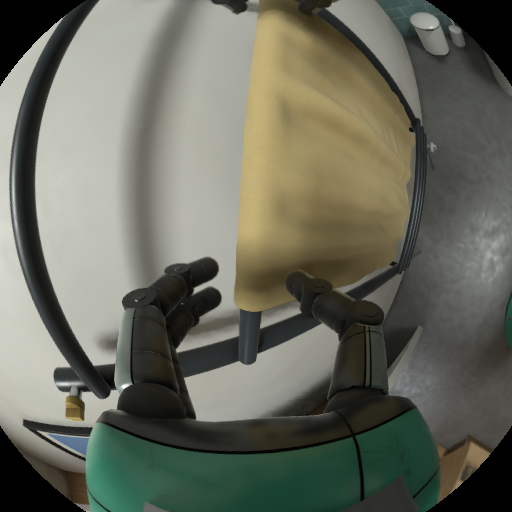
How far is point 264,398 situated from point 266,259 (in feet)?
1.89

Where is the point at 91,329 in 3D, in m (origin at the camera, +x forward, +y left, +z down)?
(0.167, 0.224, 0.100)

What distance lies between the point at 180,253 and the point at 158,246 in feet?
0.09

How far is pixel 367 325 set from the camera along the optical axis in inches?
2.58

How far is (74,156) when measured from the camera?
105mm

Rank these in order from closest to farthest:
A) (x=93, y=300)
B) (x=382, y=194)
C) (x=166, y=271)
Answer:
(x=166, y=271), (x=93, y=300), (x=382, y=194)

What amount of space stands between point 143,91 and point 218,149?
0.392 ft

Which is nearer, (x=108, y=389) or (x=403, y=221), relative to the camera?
(x=108, y=389)

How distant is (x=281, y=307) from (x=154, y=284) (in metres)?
0.29

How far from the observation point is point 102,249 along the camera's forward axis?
15.6 cm

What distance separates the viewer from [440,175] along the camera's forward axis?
612mm

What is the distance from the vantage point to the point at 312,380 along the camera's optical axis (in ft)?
2.15

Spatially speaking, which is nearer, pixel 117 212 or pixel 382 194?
pixel 117 212

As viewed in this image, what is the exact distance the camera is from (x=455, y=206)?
57.1 centimetres

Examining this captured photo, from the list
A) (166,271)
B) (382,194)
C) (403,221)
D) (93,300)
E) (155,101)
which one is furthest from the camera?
(403,221)

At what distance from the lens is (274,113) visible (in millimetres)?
104

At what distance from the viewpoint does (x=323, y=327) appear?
48.0 cm

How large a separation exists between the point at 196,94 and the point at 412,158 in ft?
2.99

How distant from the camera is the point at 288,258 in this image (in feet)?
0.51

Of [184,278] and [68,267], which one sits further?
[68,267]

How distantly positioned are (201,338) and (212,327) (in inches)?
1.07

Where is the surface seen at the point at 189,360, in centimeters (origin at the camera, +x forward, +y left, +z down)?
(17.3, 7.3, 11.5)

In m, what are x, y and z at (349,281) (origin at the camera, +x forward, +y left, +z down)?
(0.235, -0.131, 0.036)
